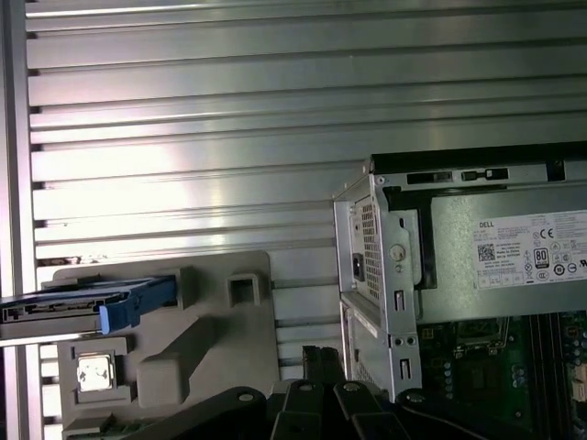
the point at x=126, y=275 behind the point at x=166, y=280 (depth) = 5 centimetres
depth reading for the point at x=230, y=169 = 38 centimetres
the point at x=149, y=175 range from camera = 37 centimetres
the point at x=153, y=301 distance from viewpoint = 27 centimetres
